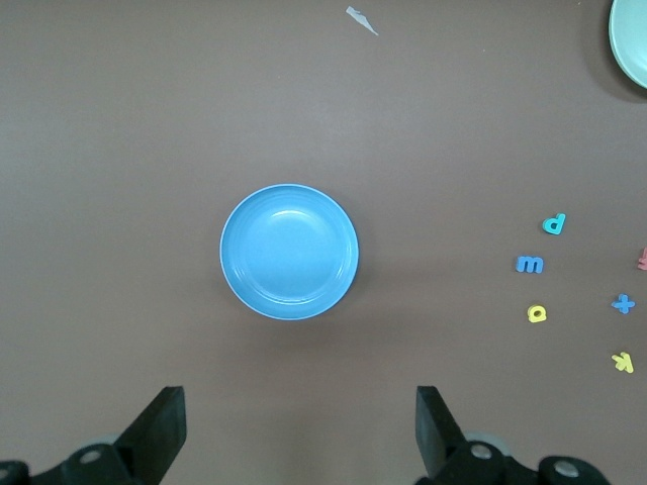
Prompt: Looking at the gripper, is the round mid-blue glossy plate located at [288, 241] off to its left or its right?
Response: For the round mid-blue glossy plate located at [288, 241], it's left.

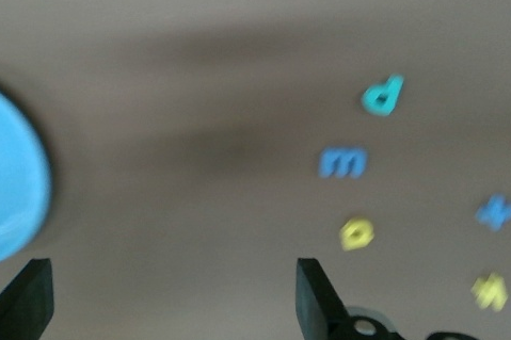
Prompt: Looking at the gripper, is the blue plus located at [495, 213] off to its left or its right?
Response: For the blue plus located at [495, 213], it's right.

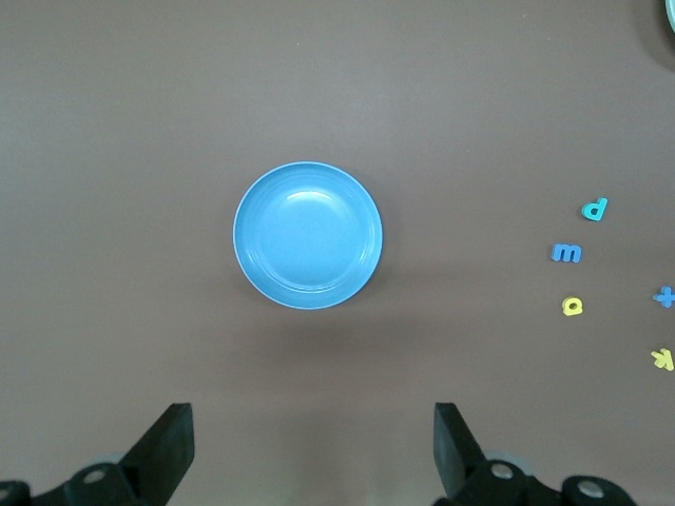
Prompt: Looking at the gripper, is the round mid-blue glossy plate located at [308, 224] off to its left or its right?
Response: For the round mid-blue glossy plate located at [308, 224], it's left.

